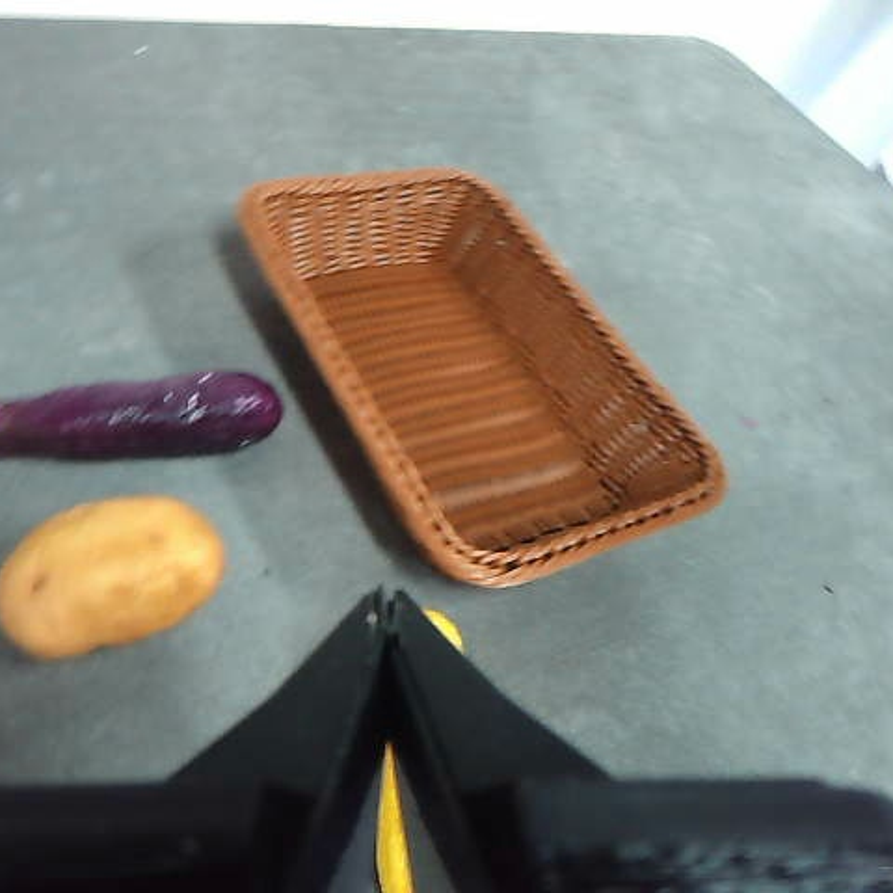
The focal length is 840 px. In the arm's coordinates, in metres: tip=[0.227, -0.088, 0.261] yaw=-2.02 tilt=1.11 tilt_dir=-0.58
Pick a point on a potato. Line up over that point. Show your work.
Potato: pixel (108, 575)
Spot straight below the gripper: below the image
Gap right in the image ≈ -0.066 m
Gap up in the image ≈ 0.124 m
Image right, in the arm's axes = (cos(yaw), sin(yaw)) = (cos(-2.02), sin(-2.02)) = (-0.434, -0.901)
Image up, in the arm's axes = (-sin(yaw), cos(yaw)) = (0.901, -0.434)
Move = gap right × image right + gap up × image up = -0.066 × (-0.434, -0.901) + 0.124 × (0.901, -0.434) = (0.140, 0.006) m
Goal = tip + move = (0.227, -0.088) + (0.140, 0.006) = (0.367, -0.082) m
Distance to move = √(0.140² + 0.006²) = 0.140 m
Lined up already (within 0.02 m)? 0.140 ≥ 0.02, so no
